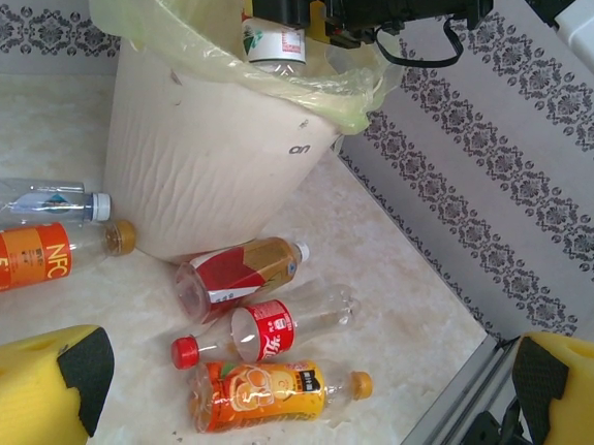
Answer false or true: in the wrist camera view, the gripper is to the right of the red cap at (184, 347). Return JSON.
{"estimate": "true"}
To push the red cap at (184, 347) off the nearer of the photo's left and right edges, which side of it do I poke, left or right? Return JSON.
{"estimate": "right"}
